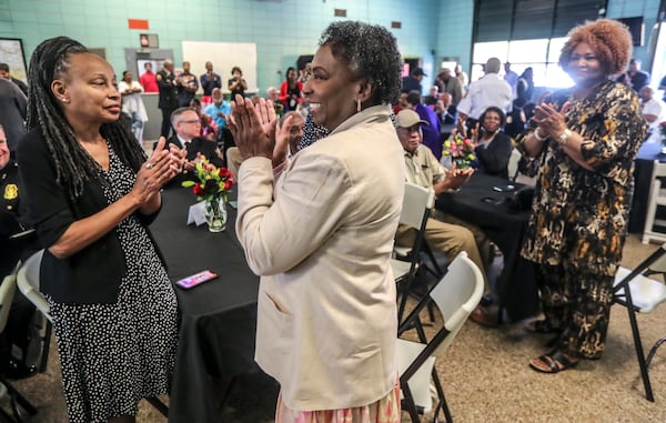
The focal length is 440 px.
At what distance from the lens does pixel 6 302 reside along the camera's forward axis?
5.20ft

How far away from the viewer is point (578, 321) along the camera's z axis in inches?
87.0

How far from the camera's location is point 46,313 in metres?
1.61

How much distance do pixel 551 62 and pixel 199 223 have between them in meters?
10.7

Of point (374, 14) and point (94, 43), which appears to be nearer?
point (94, 43)

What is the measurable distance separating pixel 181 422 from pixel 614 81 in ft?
7.37

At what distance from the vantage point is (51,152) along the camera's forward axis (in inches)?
44.6

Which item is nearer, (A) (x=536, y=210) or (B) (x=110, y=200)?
(B) (x=110, y=200)

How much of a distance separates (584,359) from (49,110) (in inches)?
103

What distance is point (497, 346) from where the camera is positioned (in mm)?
2490

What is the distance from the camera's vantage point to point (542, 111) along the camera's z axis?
2.03 m

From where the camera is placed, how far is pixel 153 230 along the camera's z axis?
2121 millimetres

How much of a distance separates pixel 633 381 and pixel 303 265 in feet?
7.13

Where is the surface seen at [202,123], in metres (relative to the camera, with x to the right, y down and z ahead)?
(-1.44, -0.97, 4.82)

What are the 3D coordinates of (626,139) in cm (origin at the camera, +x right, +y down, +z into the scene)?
(127, -31, 189)

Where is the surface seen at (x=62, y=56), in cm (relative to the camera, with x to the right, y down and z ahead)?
(-71, -41, 114)

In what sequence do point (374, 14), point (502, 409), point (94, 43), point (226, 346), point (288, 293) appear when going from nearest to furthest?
1. point (288, 293)
2. point (226, 346)
3. point (502, 409)
4. point (94, 43)
5. point (374, 14)

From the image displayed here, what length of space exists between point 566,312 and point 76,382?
87.2 inches

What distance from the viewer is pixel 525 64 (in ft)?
36.2

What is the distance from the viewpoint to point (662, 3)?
8.05 metres

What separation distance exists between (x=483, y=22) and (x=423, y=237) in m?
11.0

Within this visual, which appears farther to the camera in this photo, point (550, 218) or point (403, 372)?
point (550, 218)

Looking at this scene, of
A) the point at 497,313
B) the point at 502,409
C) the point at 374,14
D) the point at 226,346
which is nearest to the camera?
the point at 226,346
